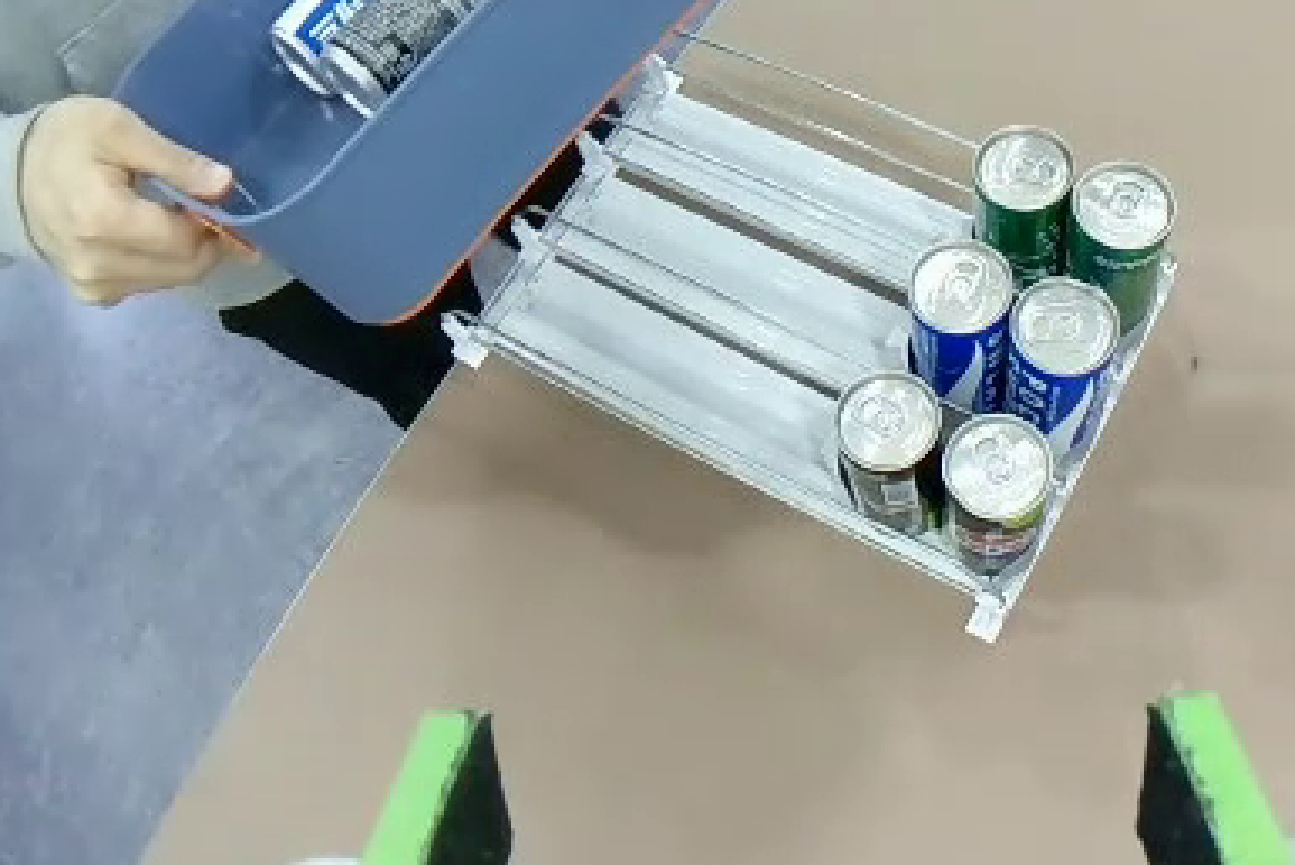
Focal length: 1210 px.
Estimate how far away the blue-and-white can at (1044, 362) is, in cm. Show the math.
Real size ≈ 4.9 cm
Edges: (1010, 354), (1108, 379)
Size in pixels = sqrt((1108 - 1010)^2 + (379 - 354)^2) = 101 px
Depth = focal length * real size / size in pixels = 1210 * 4.9 / 101 = 58.7 cm
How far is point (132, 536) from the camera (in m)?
1.692
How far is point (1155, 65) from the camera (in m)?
0.791
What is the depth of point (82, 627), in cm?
163.1
